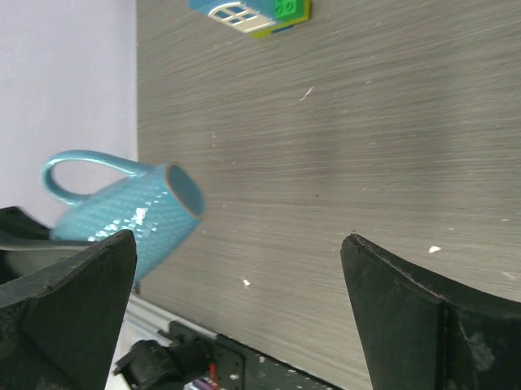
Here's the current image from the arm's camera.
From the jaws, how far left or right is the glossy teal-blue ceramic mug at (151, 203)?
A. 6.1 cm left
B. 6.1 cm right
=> A. 6.1 cm left
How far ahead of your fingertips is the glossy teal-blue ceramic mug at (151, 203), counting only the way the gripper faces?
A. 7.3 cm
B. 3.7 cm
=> A. 7.3 cm
